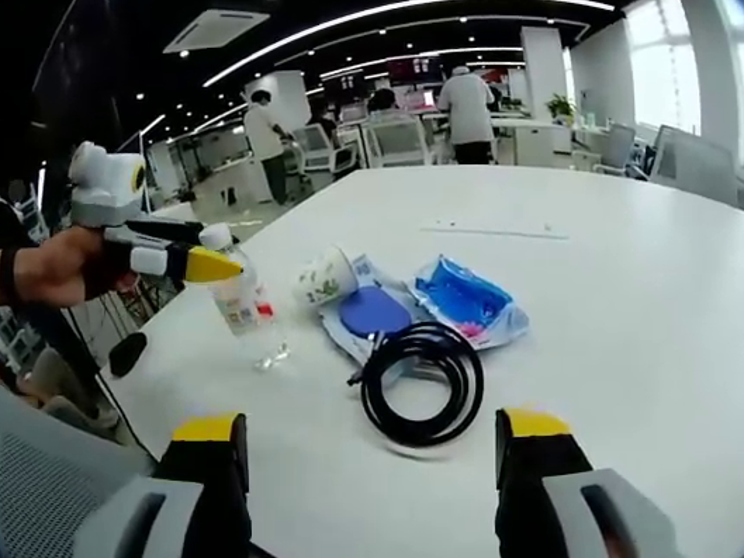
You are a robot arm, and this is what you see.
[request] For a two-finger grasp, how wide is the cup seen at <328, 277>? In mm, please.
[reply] Around 81 mm, I'd say.
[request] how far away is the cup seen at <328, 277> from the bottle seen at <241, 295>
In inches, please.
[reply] roughly 5.0 in
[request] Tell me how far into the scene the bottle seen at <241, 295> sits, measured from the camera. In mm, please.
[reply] Estimated at 281 mm.
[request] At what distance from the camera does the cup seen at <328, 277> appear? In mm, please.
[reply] Depth: 378 mm.
